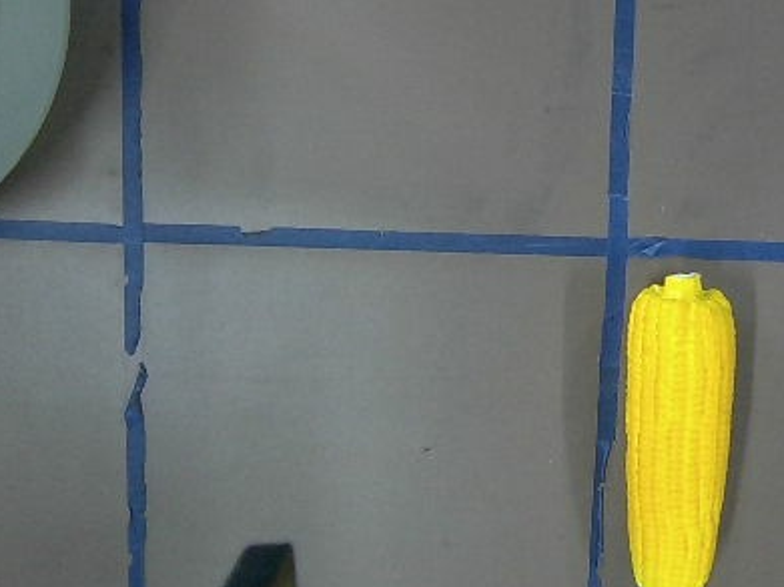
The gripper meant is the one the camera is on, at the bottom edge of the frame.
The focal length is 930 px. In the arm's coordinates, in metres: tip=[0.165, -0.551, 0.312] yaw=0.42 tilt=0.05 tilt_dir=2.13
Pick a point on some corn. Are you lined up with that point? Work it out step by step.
Corn: at (682, 353)
Going straight down, the gripper lands at: (539, 304)
Gap right in the picture ≈ 0.064 m
Gap up in the picture ≈ -0.018 m
Picture right, in the arm's axes = (cos(yaw), sin(yaw)) = (cos(0.42), sin(0.42)) = (0.913, 0.408)
Picture up, in the arm's axes = (-sin(yaw), cos(yaw)) = (-0.408, 0.913)
Move = gap right × picture right + gap up × picture up = 0.064 × (0.913, 0.408) + (-0.018) × (-0.408, 0.913) = (0.066, 0.010) m
Target = tip + move = (0.165, -0.551) + (0.066, 0.010) = (0.231, -0.541) m
Length of the move = √(0.066² + 0.010²) = 0.067 m
Lined up (within 0.02 m)? 0.067 ≥ 0.02, so no
